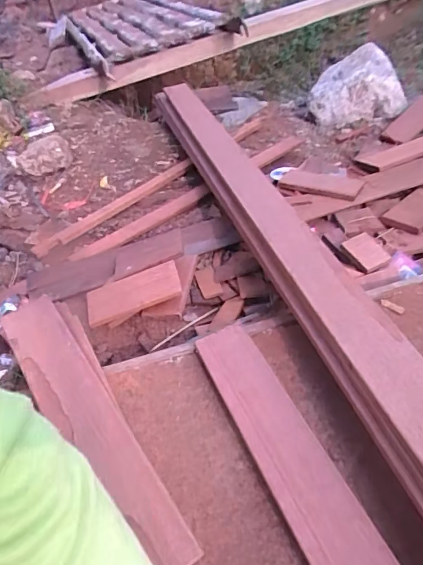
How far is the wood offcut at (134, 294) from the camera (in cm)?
66.7
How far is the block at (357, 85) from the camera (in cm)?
107.1
